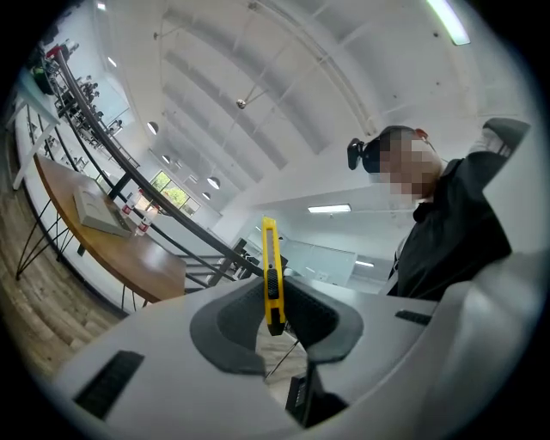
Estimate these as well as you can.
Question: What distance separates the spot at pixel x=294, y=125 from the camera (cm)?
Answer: 232.4 centimeters

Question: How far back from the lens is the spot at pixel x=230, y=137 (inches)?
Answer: 152.1 inches

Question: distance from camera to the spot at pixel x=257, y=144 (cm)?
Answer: 352.6 centimeters

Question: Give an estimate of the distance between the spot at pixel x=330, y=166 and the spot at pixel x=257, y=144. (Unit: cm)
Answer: 249.4 centimeters

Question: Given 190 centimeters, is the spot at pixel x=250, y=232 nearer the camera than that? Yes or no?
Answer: no

